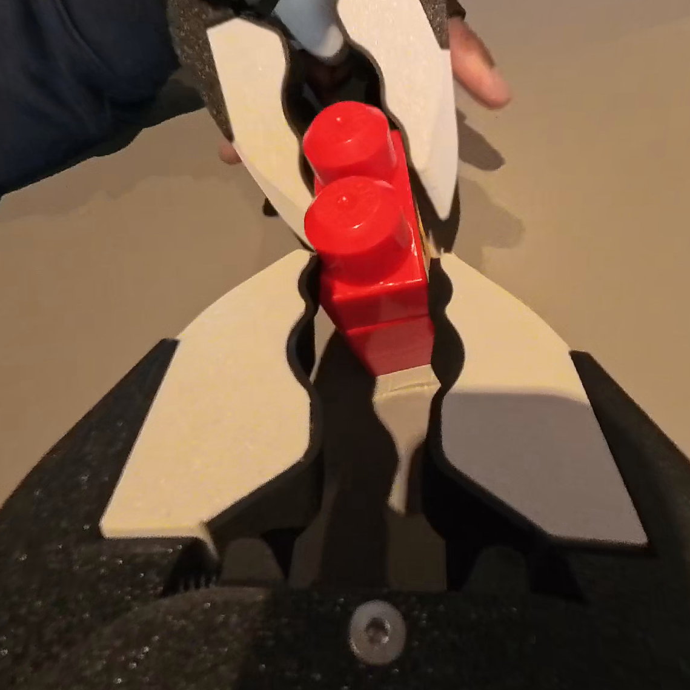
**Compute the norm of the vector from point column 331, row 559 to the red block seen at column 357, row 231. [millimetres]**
107 millimetres

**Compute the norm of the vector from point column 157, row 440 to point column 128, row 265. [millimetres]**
204 millimetres

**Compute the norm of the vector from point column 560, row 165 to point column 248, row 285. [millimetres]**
160 millimetres

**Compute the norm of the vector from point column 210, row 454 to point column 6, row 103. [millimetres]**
311 millimetres

